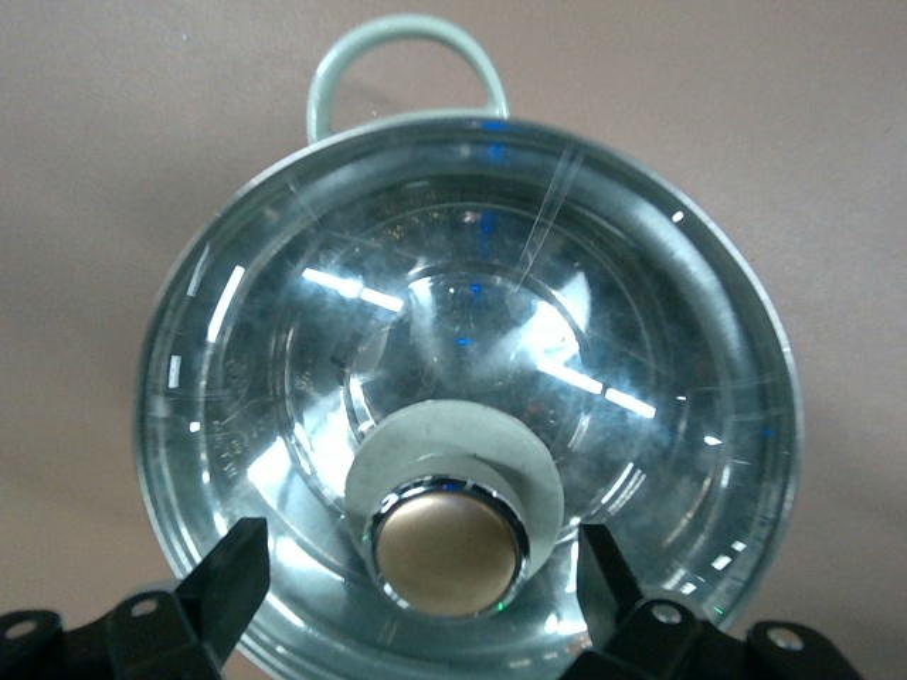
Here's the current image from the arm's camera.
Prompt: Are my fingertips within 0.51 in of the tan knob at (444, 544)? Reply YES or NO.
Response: NO

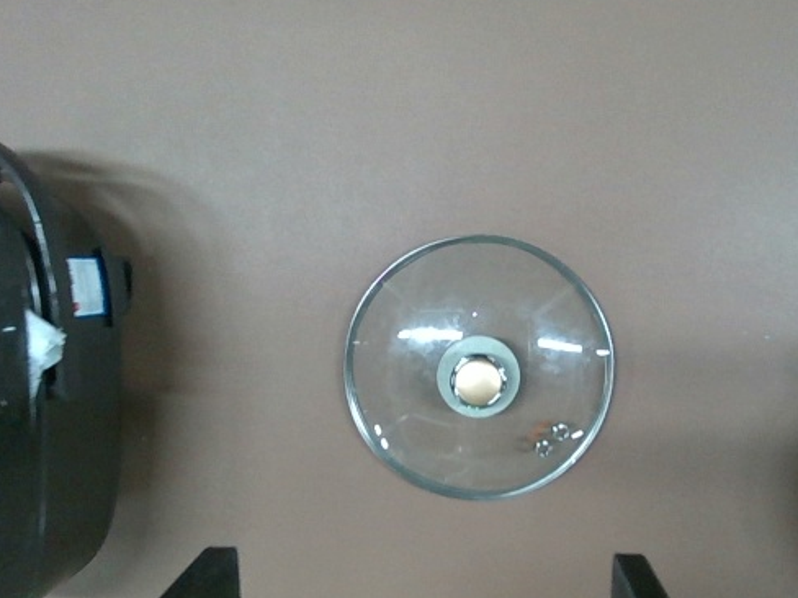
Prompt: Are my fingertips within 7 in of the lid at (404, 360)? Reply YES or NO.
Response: NO

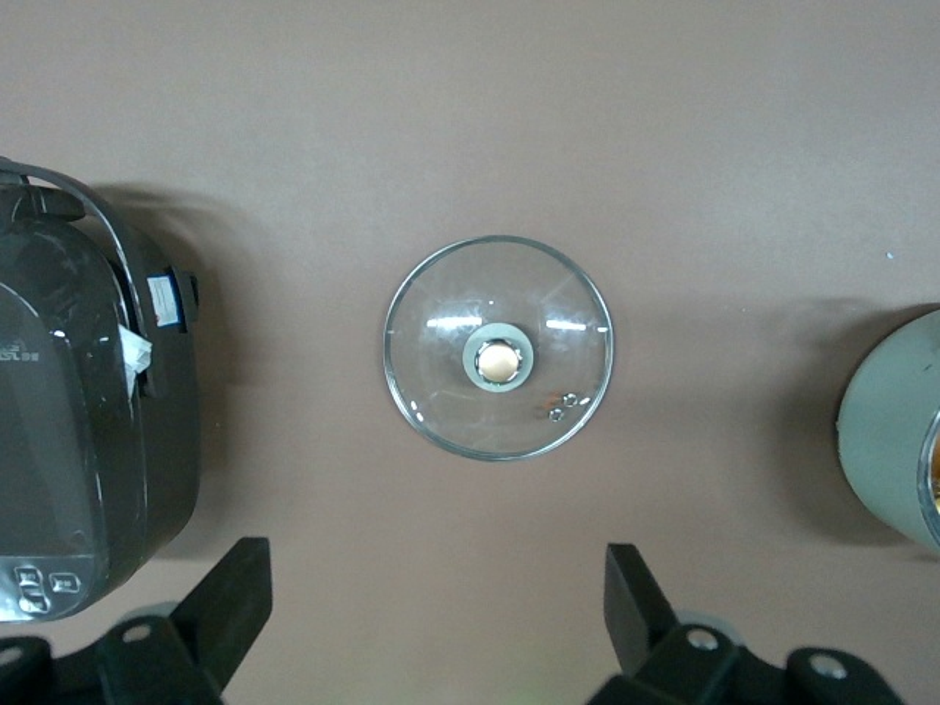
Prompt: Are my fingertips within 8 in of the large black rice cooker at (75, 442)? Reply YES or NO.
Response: NO

